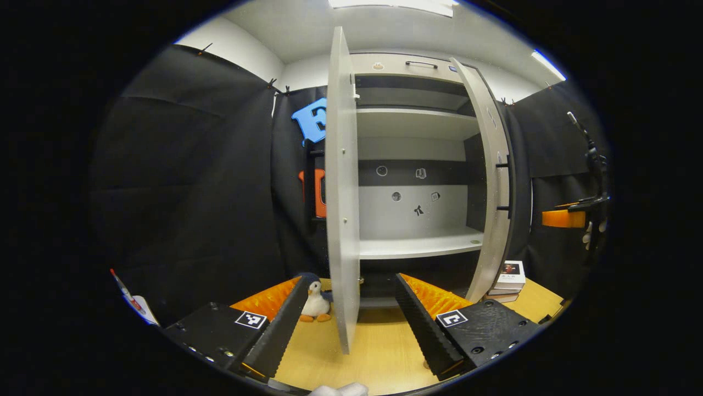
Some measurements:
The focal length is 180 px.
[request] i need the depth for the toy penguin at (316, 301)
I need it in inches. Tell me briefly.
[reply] About 20.3 in from the camera.
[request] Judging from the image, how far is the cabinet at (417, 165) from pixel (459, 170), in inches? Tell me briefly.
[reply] Around 7.8 in.
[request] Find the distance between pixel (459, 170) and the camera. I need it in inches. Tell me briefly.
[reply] Roughly 24.7 in from the viewpoint.
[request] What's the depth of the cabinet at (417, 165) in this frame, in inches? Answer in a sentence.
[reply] I'd estimate 25.3 in.
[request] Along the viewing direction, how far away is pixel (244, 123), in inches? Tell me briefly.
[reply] 27.0 in or so.
